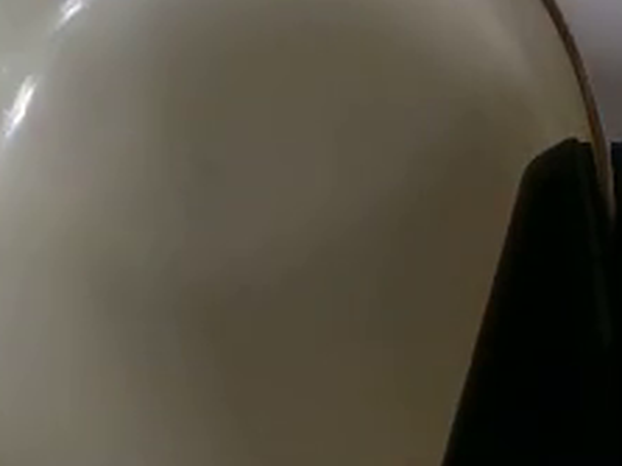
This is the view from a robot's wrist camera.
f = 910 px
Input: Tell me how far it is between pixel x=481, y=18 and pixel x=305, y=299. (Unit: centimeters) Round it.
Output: 6 centimeters
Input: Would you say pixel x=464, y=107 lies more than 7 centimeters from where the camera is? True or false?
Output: true
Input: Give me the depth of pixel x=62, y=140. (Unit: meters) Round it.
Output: 0.19 meters
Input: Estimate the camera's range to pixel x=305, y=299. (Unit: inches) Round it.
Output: 7 inches
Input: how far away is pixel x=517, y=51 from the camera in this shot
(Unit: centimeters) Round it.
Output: 14 centimeters
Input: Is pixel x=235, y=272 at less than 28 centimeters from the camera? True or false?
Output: true
